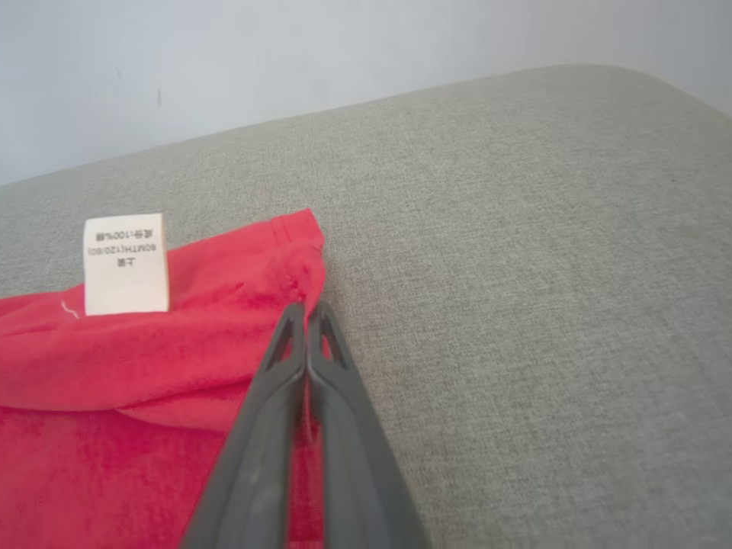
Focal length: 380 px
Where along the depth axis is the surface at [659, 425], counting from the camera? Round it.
12 cm
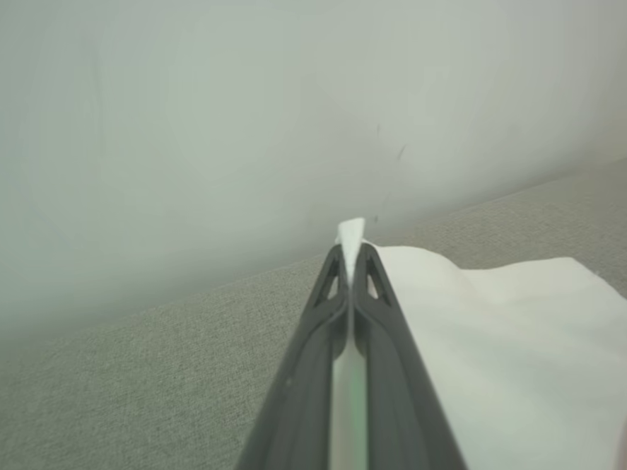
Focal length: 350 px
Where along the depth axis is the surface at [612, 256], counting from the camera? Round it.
27 cm
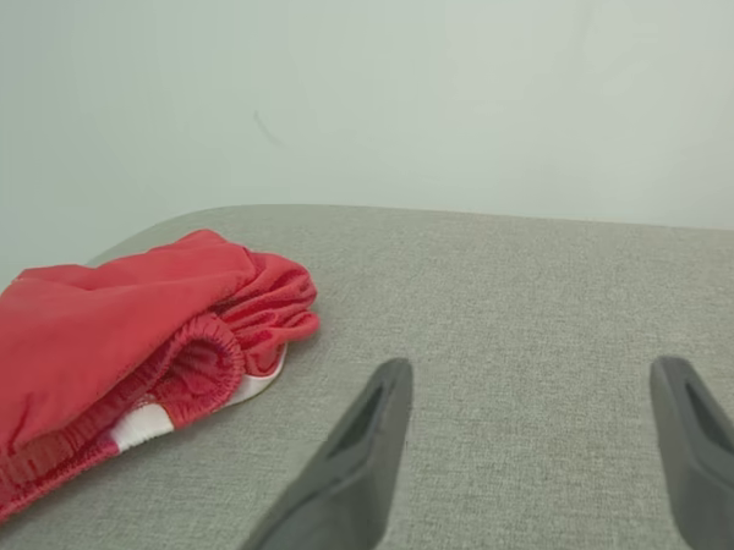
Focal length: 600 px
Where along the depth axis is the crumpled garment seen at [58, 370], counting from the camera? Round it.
23 cm
